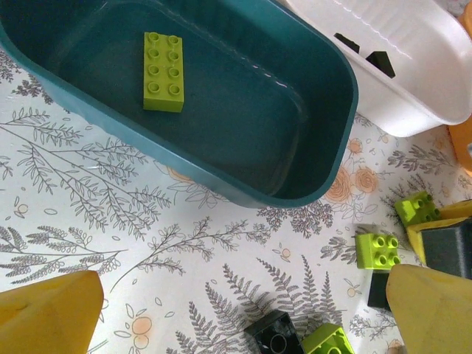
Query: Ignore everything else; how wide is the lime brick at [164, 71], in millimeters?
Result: 31 mm
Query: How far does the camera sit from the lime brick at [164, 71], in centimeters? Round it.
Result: 23 cm
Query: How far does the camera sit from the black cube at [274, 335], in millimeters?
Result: 204 mm
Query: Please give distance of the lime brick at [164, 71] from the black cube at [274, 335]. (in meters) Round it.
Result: 0.22 m
